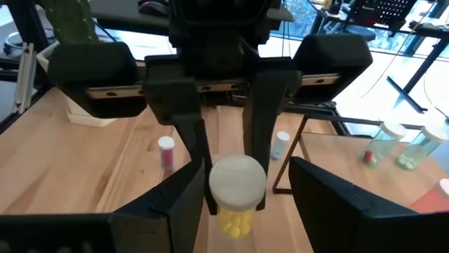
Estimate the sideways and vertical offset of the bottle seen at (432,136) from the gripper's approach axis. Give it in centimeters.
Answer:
The alignment correction needed for the bottle seen at (432,136) in the end effector's frame is 23.4 centimeters to the right and 5.1 centimeters down.
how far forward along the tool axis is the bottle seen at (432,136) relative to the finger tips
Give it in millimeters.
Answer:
Roughly 154 millimeters ahead of the tips.
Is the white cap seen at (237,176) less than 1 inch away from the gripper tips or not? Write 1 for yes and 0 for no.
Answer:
1
